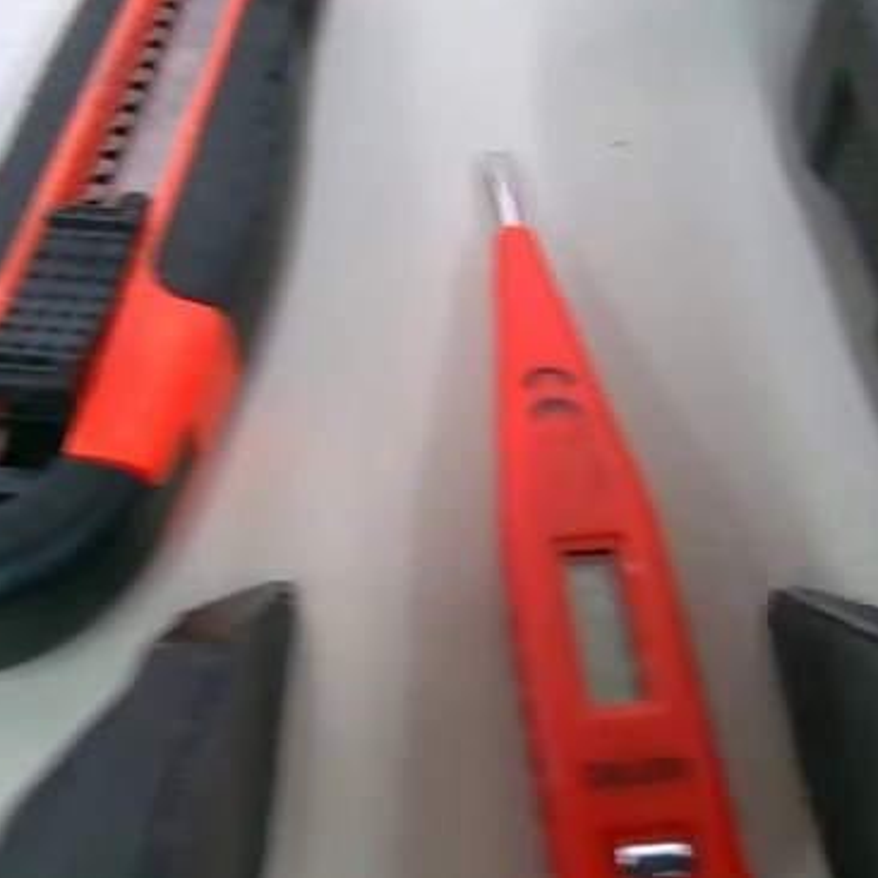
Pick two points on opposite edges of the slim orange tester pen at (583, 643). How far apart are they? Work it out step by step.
True size ~ 1.6 cm
Edges: (518, 658), (682, 622)
Apparent size = sqrt((682 - 518)**2 + (658 - 622)**2) = 168 px
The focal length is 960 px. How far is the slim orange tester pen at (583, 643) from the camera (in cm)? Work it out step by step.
Depth = focal length * true size / apparent size = 960 * 1.6 / 168 = 9.1 cm
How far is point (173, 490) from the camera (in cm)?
9.9
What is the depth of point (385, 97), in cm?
13.4
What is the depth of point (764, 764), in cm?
9.4
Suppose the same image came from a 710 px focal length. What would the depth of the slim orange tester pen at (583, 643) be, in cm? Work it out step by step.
Depth = focal length * true size / apparent size = 710 * 1.6 / 168 = 6.8 cm
